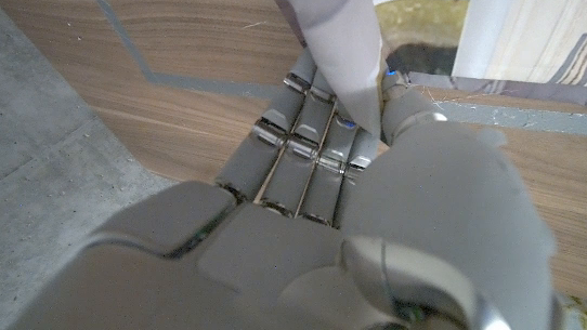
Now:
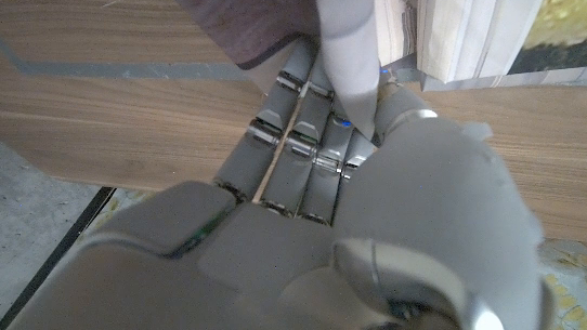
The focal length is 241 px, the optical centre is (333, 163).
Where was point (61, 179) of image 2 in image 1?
[156, 173]
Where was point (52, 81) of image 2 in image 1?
[173, 92]
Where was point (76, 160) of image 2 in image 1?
[173, 160]
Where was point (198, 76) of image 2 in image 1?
hidden
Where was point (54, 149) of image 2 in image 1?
[157, 149]
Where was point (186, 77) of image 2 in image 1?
hidden
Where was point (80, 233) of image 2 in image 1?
hidden
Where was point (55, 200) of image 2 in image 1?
[149, 191]
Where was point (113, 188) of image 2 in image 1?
hidden
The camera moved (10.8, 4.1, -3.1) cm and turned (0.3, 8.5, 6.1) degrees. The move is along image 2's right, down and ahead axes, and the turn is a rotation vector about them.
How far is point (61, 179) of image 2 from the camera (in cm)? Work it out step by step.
In image 1: (156, 173)
Lens distortion: small
Without the rotation = (156, 173) rotated by (-0.3, -8.5, -6.1) degrees = (96, 199)
Parallax in x = 96 − 61 = 35 px
Pixels from centre = 96 − 333 = -237 px
Depth = (focal length × move right − pixels from centre × move ahead) ÷ parallax = (241 × 10.8 − (-237) × (-3.1)) ÷ 35 = (2602.8 − 734.7) ÷ 35 = 1868.1 ÷ 35 = 53.4 cm
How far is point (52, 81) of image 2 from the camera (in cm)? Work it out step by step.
In image 1: (173, 92)
Lens distortion: small, but non-square pixels can throw off triangulation
Depth by eye ≈ 33.3 cm
